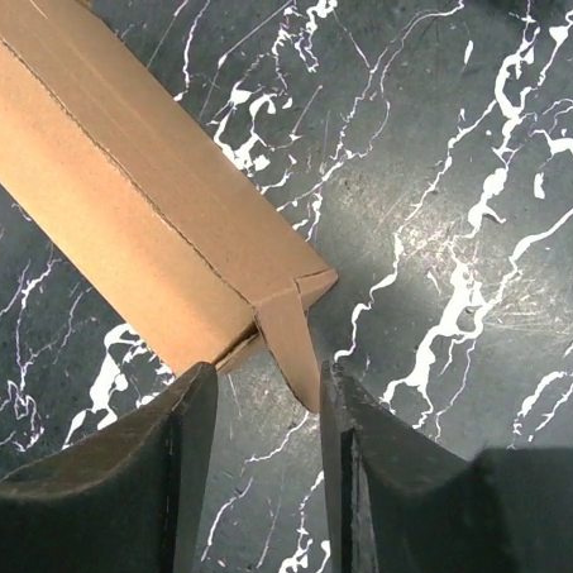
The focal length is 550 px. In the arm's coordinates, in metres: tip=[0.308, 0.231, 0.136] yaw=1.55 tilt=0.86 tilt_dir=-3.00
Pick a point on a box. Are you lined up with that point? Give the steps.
Box: pixel (96, 189)
Spot straight below the gripper: (318, 338)
Error right in the picture ~ -0.062 m
Error up in the picture ~ 0.057 m
Picture right, in the arm's axes = (cos(yaw), sin(yaw)) = (cos(1.55), sin(1.55)) = (0.021, 1.000)
Picture up, in the arm's axes = (-sin(yaw), cos(yaw)) = (-1.000, 0.021)
Move = error right * picture right + error up * picture up = -0.062 * (0.021, 1.000) + 0.057 * (-1.000, 0.021) = (-0.058, -0.061) m
Target = tip + move = (0.308, 0.231) + (-0.058, -0.061) = (0.250, 0.170) m
Distance to move = sqrt((-0.058)**2 + (-0.061)**2) = 0.084 m
Lined up (within 0.02 m)? 0.084 >= 0.02, so no
